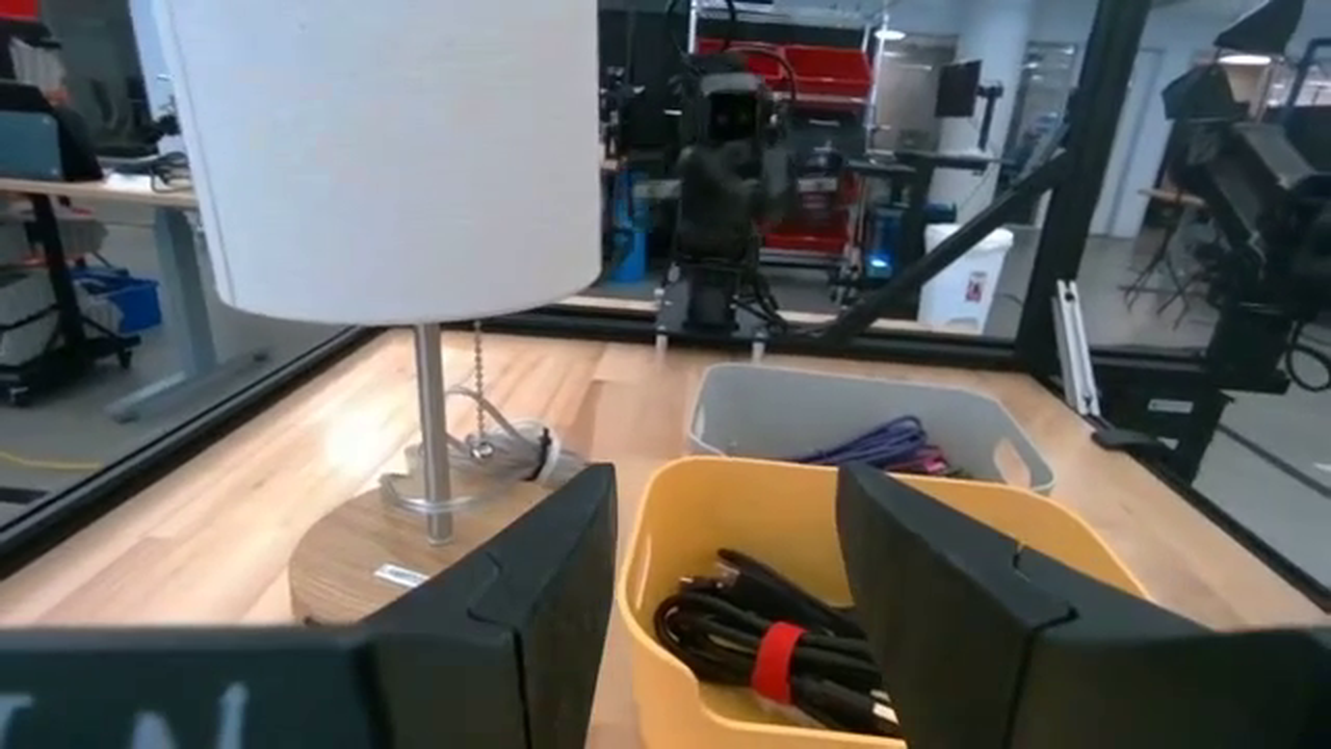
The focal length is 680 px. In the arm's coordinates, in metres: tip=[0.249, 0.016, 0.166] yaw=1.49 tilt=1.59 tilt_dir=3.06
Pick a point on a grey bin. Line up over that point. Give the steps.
Grey bin: at (774, 415)
Spot straight below the gripper: below the picture
Gap right in the picture ≈ 0.073 m
Gap up in the picture ≈ 0.354 m
Picture right, in the arm's axes = (cos(yaw), sin(yaw)) = (cos(1.49), sin(1.49)) = (0.081, 0.997)
Picture up, in the arm's axes = (-sin(yaw), cos(yaw)) = (-0.997, 0.081)
Move = gap right * picture right + gap up * picture up = 0.073 * (0.081, 0.997) + 0.354 * (-0.997, 0.081) = (-0.347, 0.101) m
Goal = tip + move = (0.249, 0.016) + (-0.347, 0.101) = (-0.098, 0.117) m
Length of the move = sqrt((-0.347)^2 + 0.101^2) = 0.361 m
Already lined up (within 0.02 m)? 0.361 >= 0.02, so no
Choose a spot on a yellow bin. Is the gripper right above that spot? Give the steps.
Yellow bin: at (722, 502)
Spot straight below the gripper: below the picture
Gap right in the picture ≈ 0.025 m
Gap up in the picture ≈ 0.216 m
Picture right, in the arm's axes = (cos(yaw), sin(yaw)) = (cos(1.49), sin(1.49)) = (0.081, 0.997)
Picture up, in the arm's axes = (-sin(yaw), cos(yaw)) = (-0.997, 0.081)
Move = gap right * picture right + gap up * picture up = 0.025 * (0.081, 0.997) + 0.216 * (-0.997, 0.081) = (-0.213, 0.042) m
Goal = tip + move = (0.249, 0.016) + (-0.213, 0.042) = (0.036, 0.058) m
Length of the move = sqrt((-0.213)^2 + 0.042^2) = 0.217 m
Lined up (within 0.02 m)? 0.217 >= 0.02, so no
